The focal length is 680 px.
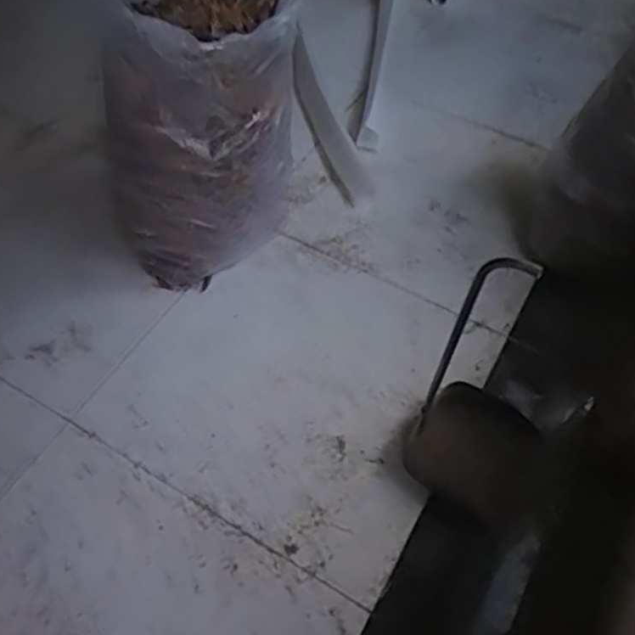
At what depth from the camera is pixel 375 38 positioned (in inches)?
97.35

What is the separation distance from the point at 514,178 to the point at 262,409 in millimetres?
1085

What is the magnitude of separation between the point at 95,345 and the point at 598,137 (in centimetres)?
131.9

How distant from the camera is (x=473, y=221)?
1.98m

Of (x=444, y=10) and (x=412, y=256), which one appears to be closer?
(x=412, y=256)

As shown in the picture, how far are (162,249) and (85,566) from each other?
774mm

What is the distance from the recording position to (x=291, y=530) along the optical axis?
1420 millimetres

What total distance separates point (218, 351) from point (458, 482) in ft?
2.07

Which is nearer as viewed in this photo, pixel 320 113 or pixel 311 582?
pixel 311 582

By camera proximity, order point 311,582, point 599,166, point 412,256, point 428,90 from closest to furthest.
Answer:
point 311,582 < point 599,166 < point 412,256 < point 428,90

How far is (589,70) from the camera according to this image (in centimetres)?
247.0

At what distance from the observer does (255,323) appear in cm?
172.6

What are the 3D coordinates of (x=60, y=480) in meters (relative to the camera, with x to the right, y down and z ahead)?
(-0.559, 0.354, 1.445)

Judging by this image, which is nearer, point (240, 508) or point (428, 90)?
point (240, 508)

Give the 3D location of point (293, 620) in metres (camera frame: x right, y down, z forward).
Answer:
(-0.048, 0.584, 1.321)

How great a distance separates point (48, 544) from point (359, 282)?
3.226 ft

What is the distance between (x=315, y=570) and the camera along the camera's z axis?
4.537ft

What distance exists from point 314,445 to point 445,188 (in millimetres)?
924

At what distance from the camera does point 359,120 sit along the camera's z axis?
2177 mm

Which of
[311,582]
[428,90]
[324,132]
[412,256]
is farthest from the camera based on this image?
[428,90]

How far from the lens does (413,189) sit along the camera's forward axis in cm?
204.6

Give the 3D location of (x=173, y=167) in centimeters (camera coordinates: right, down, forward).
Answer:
(-33.0, -34.3, 153.2)

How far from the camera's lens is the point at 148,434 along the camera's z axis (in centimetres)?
152.5
